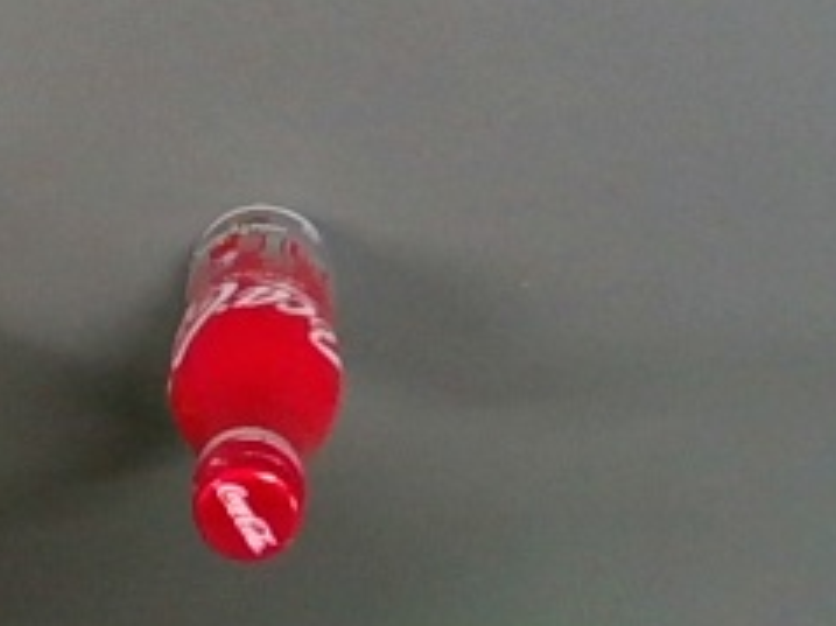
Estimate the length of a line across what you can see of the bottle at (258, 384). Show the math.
Real span ≈ 5.0 cm
Edge pixels: (169, 384), (341, 384)
Span in pixels = 341 − 169 = 172 px
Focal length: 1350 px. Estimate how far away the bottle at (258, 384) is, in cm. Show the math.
Depth = focal length × real span / span in pixels = 1350 × 5.0 / 172 = 39.2 cm
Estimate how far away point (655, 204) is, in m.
0.50
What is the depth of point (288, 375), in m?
0.38
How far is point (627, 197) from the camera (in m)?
0.50
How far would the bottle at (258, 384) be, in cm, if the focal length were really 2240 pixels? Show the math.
Depth = focal length × real span / span in pixels = 2240 × 5.0 / 172 = 65.1 cm
